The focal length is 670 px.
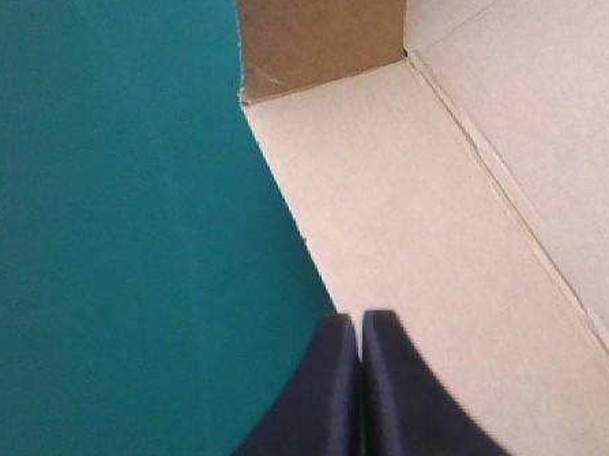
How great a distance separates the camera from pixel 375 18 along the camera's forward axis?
32.1 cm

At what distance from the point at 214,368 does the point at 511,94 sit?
0.20 metres

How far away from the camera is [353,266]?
0.29 m

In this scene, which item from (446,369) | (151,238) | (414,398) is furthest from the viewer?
(151,238)

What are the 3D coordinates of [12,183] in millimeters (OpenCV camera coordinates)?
(-188, -30, 452)

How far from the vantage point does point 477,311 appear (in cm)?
28.7

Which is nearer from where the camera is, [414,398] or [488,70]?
[414,398]

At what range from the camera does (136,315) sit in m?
0.39

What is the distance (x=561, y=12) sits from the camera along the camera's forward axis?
32.2 centimetres

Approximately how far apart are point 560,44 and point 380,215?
0.409 ft

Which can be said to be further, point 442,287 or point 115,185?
point 115,185

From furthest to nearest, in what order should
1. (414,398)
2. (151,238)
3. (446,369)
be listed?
(151,238), (446,369), (414,398)

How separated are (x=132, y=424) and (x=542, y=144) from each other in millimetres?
254

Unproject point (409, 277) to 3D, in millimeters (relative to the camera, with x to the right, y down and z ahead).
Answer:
(45, 21, 290)

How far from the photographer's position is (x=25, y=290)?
425mm

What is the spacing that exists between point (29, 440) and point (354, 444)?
35.3 centimetres

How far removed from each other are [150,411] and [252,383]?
61mm

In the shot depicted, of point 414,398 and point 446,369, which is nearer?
point 414,398

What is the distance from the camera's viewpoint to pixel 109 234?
0.41 meters

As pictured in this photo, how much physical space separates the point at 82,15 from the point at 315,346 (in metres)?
0.43

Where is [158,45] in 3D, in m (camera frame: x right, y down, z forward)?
(-0.093, -0.117, 0.431)

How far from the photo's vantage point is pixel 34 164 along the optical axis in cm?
44.9

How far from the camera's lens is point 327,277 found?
0.28 meters
